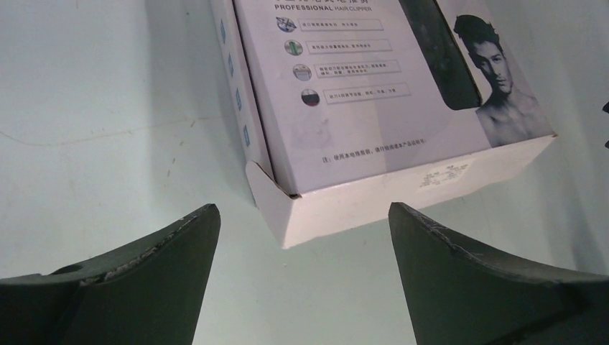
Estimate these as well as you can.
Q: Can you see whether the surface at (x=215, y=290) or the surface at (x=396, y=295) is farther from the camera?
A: the surface at (x=396, y=295)
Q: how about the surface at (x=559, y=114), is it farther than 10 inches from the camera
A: yes
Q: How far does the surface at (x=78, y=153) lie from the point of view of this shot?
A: 8.8 inches
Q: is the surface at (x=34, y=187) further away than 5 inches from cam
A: yes
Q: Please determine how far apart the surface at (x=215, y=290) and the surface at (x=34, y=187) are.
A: 5.7 inches
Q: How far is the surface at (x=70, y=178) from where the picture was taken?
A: 8.6 inches
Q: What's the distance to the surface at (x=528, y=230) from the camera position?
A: 14.9 inches
